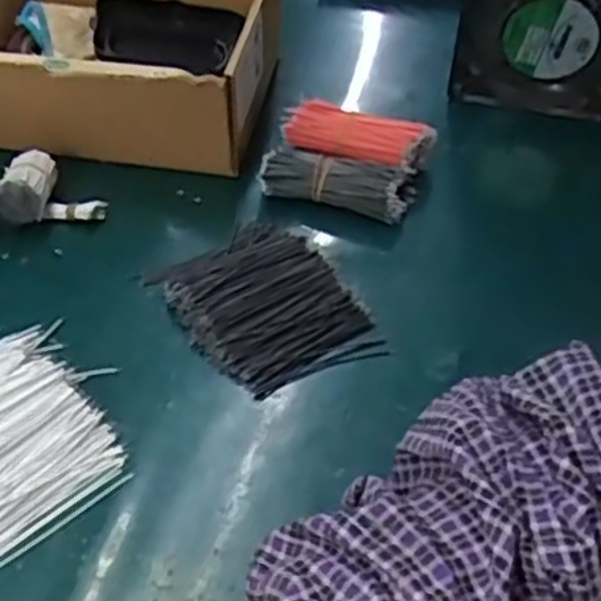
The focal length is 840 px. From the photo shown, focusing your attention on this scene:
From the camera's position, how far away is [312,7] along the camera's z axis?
0.74m

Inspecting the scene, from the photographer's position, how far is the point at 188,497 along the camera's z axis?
42.3 centimetres

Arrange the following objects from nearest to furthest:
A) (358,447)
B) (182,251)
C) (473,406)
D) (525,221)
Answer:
(473,406), (358,447), (182,251), (525,221)

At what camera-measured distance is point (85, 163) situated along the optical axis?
23.16 inches

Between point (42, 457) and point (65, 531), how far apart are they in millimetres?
40

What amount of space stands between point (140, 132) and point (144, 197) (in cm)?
4.3

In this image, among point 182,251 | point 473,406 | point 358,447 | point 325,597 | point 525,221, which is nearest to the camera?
point 325,597

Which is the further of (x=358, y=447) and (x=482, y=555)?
(x=358, y=447)

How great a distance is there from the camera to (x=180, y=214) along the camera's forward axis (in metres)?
0.56

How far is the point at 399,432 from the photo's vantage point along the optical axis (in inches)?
17.97

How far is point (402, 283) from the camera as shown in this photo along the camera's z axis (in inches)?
20.91

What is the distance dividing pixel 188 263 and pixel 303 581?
10.21 inches

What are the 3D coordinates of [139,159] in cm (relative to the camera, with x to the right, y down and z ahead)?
(-11.3, -9.9, 58.3)

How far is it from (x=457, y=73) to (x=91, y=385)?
35.6cm

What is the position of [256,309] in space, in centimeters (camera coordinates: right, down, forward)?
(-2.6, 0.6, 48.8)

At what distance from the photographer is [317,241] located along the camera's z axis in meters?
0.54

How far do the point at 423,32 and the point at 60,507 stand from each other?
0.50m

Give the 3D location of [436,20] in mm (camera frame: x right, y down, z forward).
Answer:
(110, -231, 722)

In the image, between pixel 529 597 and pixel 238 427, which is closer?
pixel 529 597

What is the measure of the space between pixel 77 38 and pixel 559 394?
17.45 inches

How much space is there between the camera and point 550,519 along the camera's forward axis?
318 millimetres

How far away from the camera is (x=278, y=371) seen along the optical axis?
47.2 cm
